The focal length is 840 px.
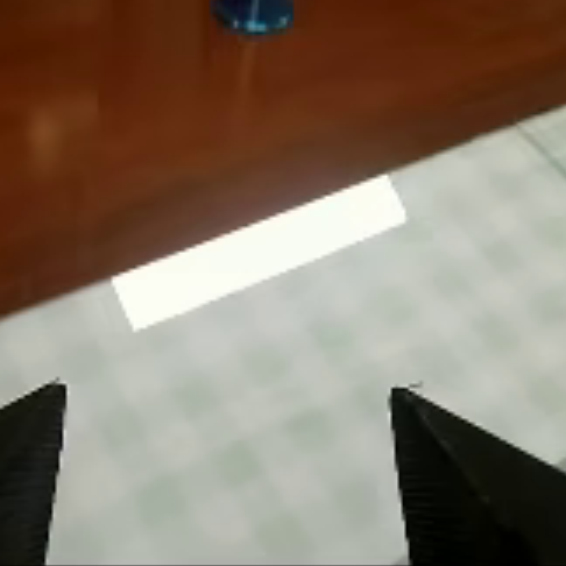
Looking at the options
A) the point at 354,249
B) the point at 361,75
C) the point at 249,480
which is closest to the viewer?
the point at 249,480

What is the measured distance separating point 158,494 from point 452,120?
603 millimetres

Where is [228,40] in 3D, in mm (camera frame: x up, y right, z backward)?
(315, -70, -1085)

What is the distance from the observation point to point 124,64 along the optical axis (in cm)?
102.5

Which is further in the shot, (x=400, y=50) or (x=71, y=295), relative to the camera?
(x=400, y=50)

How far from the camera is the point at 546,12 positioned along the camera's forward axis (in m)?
1.23

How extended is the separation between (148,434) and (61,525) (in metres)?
0.11

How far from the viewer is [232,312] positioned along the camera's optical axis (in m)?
0.82

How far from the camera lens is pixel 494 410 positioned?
0.80 m

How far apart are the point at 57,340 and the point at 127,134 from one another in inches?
11.40

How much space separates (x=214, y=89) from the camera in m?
1.02

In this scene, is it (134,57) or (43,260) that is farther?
(134,57)

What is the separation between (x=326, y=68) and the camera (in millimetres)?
1077

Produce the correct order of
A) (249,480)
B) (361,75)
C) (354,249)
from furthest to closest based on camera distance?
(361,75), (354,249), (249,480)

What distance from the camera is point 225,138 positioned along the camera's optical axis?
3.185ft

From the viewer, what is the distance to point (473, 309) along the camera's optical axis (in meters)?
0.87

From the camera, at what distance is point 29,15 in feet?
3.46

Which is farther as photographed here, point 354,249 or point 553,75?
point 553,75

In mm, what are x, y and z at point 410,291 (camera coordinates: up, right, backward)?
(-9, 131, -870)

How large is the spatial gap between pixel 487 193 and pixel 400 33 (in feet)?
0.99

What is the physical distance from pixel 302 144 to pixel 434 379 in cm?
33.0

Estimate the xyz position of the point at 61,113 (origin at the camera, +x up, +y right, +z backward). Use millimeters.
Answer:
(196, -256, -957)

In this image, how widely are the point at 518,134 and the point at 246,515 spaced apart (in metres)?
0.61
